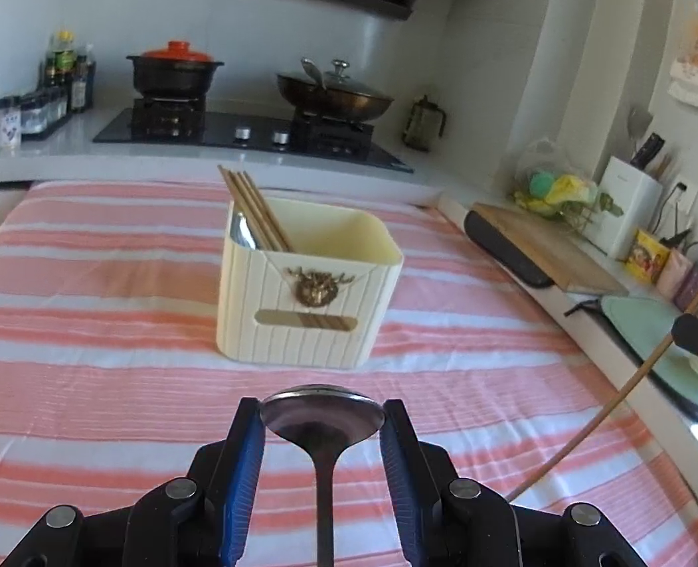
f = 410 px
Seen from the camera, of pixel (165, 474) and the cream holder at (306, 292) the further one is the cream holder at (306, 292).
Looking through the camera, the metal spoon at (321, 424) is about one hundred seven millimetres away.
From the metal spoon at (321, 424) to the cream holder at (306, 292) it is two hundred forty-nine millimetres.
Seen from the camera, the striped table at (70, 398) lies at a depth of two hundred eighty-one millimetres.
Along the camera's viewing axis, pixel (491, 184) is one thousand eighty-eight millimetres out.
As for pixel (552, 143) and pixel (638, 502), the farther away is pixel (552, 143).
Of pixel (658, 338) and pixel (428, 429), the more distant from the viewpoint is pixel (658, 338).
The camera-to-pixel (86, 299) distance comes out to three hundred eighty-six millimetres.
